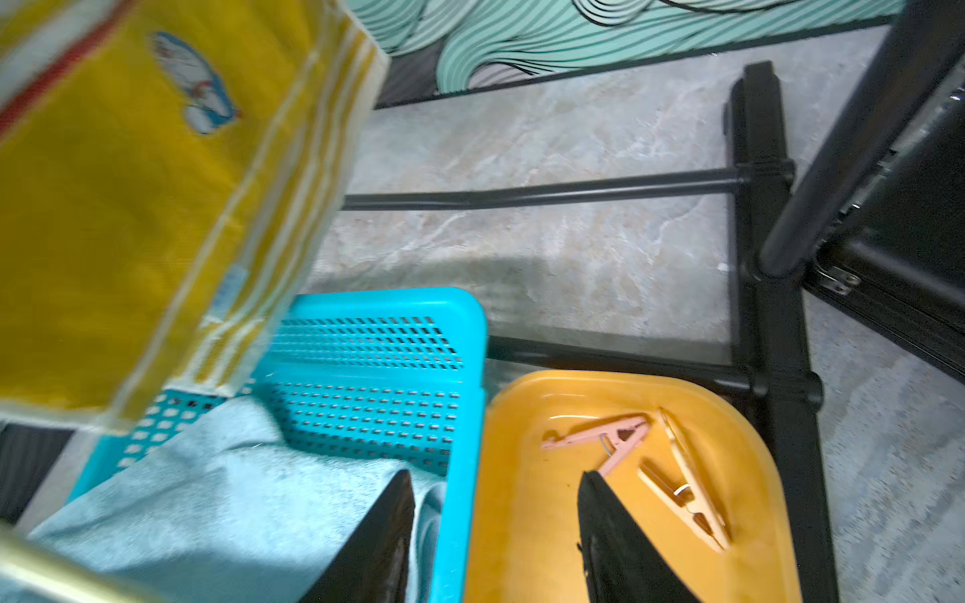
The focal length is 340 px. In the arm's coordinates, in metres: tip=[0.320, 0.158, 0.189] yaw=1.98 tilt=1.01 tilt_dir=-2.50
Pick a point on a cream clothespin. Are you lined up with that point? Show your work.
Cream clothespin: at (683, 496)
Where the gripper would land if lowered vertically: (576, 497)
Gap right in the picture ≈ 0.069 m
Gap up in the picture ≈ 0.001 m
Picture right, in the arm's axes = (cos(yaw), sin(yaw)) = (cos(1.98), sin(1.98)) = (-0.398, 0.917)
Picture up, in the arm's axes = (-sin(yaw), cos(yaw)) = (-0.917, -0.398)
Move = gap right * picture right + gap up * picture up = 0.069 * (-0.398, 0.917) + 0.001 * (-0.917, -0.398) = (-0.028, 0.063) m
Goal = tip + move = (0.320, 0.158) + (-0.028, 0.063) = (0.292, 0.221) m
Length of the move = sqrt((-0.028)^2 + 0.063^2) = 0.069 m
Lined up (within 0.02 m)? 0.069 >= 0.02, so no
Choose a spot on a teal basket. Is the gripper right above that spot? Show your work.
Teal basket: at (464, 322)
Where the gripper would land if lowered vertically: (576, 497)
Gap right in the picture ≈ -0.052 m
Gap up in the picture ≈ 0.094 m
Picture right, in the arm's axes = (cos(yaw), sin(yaw)) = (cos(1.98), sin(1.98)) = (-0.398, 0.917)
Picture up, in the arm's axes = (-sin(yaw), cos(yaw)) = (-0.917, -0.398)
Move = gap right * picture right + gap up * picture up = -0.052 * (-0.398, 0.917) + 0.094 * (-0.917, -0.398) = (-0.066, -0.085) m
Goal = tip + move = (0.320, 0.158) + (-0.066, -0.085) = (0.254, 0.073) m
Length of the move = sqrt((-0.066)^2 + (-0.085)^2) = 0.108 m
Lined up (within 0.02 m)? 0.108 >= 0.02, so no
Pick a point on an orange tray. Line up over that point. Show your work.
Orange tray: at (522, 522)
Where the gripper would land if lowered vertically: (576, 497)
Gap right in the picture ≈ -0.042 m
Gap up in the picture ≈ -0.016 m
Picture right, in the arm's axes = (cos(yaw), sin(yaw)) = (cos(1.98), sin(1.98)) = (-0.398, 0.917)
Picture up, in the arm's axes = (-sin(yaw), cos(yaw)) = (-0.917, -0.398)
Move = gap right * picture right + gap up * picture up = -0.042 * (-0.398, 0.917) + (-0.016) * (-0.917, -0.398) = (0.031, -0.032) m
Goal = tip + move = (0.320, 0.158) + (0.031, -0.032) = (0.351, 0.126) m
Length of the move = sqrt(0.031^2 + (-0.032)^2) = 0.045 m
Already lined up (within 0.02 m)? 0.045 >= 0.02, so no
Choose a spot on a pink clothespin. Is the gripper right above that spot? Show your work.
Pink clothespin: at (628, 443)
Where the gripper would land if lowered vertically: (576, 497)
Gap right in the picture ≈ 0.040 m
Gap up in the picture ≈ 0.032 m
Picture right, in the arm's axes = (cos(yaw), sin(yaw)) = (cos(1.98), sin(1.98)) = (-0.398, 0.917)
Picture up, in the arm's axes = (-sin(yaw), cos(yaw)) = (-0.917, -0.398)
Move = gap right * picture right + gap up * picture up = 0.040 * (-0.398, 0.917) + 0.032 * (-0.917, -0.398) = (-0.045, 0.024) m
Goal = tip + move = (0.320, 0.158) + (-0.045, 0.024) = (0.275, 0.182) m
Length of the move = sqrt((-0.045)^2 + 0.024^2) = 0.051 m
Lined up (within 0.02 m)? 0.051 >= 0.02, so no
